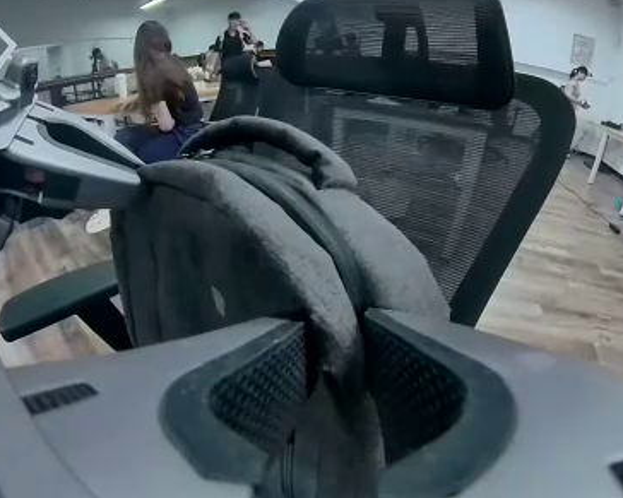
If I drew a straight line from the bag at column 225, row 249 to the backrest at column 473, row 144, how long would it be (centimetres)? Return JSON.
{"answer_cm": 32.6}
If I drew a straight line from the spot at column 528, row 52 to the spot at column 170, row 216, how long would it be (centimetres)? Return JSON.
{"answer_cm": 539.2}
If I drew a straight line from the spot at column 199, row 375 to the spot at column 237, row 201, how long would it be (centimetres)? Return JSON.
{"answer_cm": 7.7}
If I drew a straight line from the spot at column 567, row 129 to the spot at column 286, row 23, how long would it be (centimetres)? Return JSON.
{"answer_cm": 43.6}
Tell me the distance from the viewpoint to the spot at column 237, row 201. Answer in centimetres. Return JSON.
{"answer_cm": 11.9}
Say the depth of the backrest at column 473, row 144. Answer in centimetres. Return JSON.
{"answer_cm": 28.2}
Can you tell how far the bag at column 225, row 249 is from the camera (centimetres)? Return JSON.
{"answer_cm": 13.5}
Looking at this photo, what's the depth of the spot at column 528, row 52 (centimetres)? Return JSON.
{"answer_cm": 258.4}
